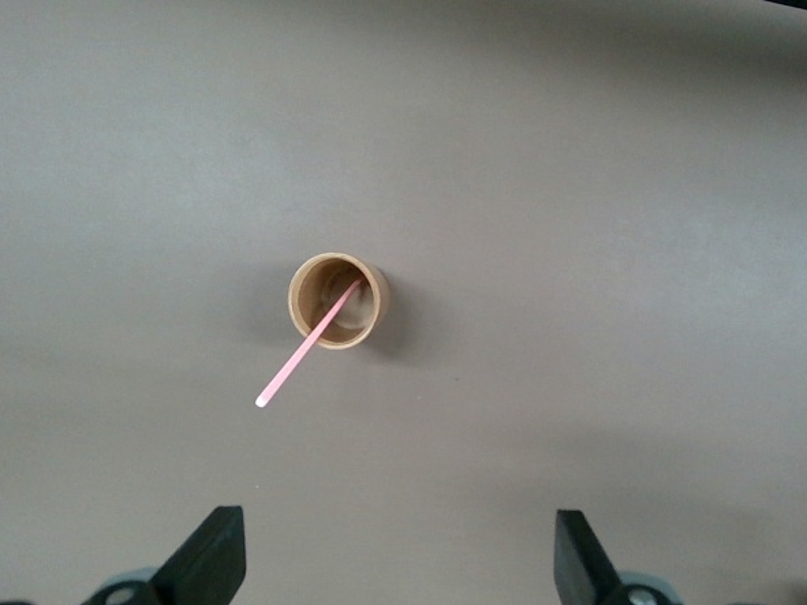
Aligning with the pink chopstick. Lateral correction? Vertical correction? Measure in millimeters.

94 millimeters left and 21 millimeters up, roughly.

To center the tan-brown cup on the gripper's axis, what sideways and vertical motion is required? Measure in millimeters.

I'd say 113 millimeters left and 48 millimeters up.

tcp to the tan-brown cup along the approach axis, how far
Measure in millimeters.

I'd say 362 millimeters.

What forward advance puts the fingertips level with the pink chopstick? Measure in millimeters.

296 millimeters more.

